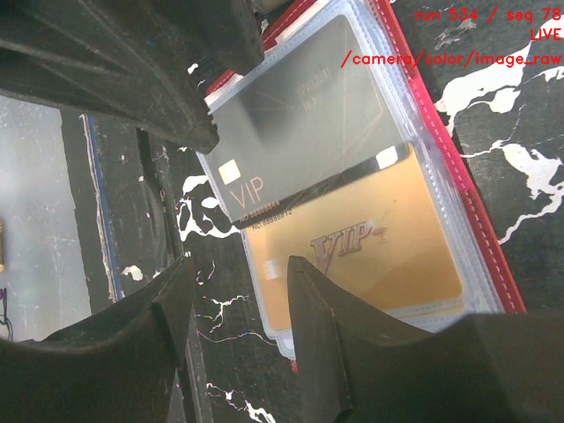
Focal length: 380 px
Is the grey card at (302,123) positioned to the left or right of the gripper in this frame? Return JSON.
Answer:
{"estimate": "right"}
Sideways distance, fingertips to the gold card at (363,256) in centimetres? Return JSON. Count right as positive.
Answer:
{"right_cm": 4.8}
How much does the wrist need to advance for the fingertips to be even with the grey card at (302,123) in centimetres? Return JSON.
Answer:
{"estimate_cm": 5.6}
